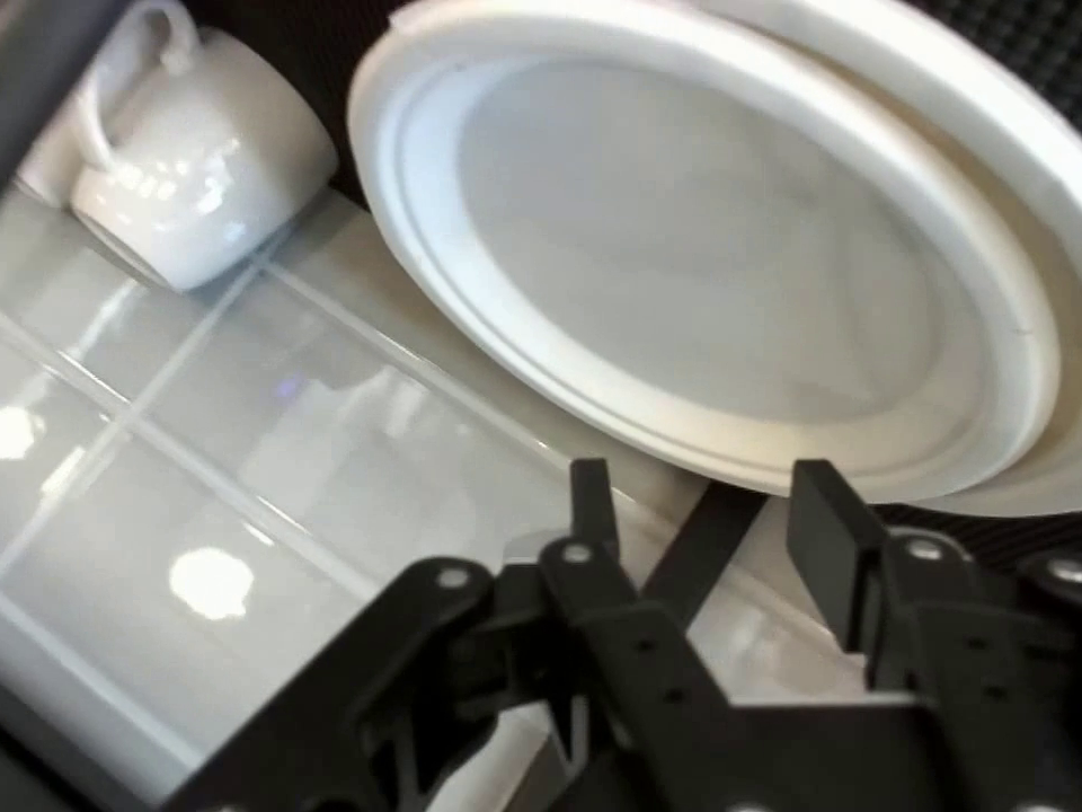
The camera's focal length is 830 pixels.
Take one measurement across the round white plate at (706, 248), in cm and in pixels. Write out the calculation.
Actual size ≈ 20.9 cm
Edge pixels: (358, 70), (1048, 415)
Apparent size = √((1048 - 358)² + (415 - 70)²) = 771 px
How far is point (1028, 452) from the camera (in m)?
0.231
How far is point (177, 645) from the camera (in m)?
0.385
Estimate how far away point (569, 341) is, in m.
0.346
